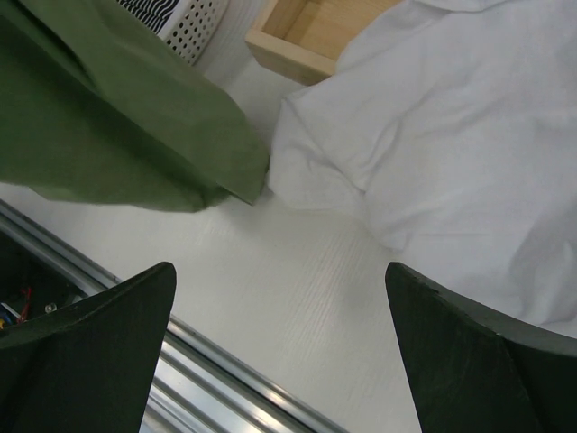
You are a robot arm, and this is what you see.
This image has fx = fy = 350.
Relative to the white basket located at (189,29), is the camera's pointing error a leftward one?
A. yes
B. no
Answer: B. no
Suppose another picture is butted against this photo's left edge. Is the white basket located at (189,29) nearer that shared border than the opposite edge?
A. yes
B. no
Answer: A. yes
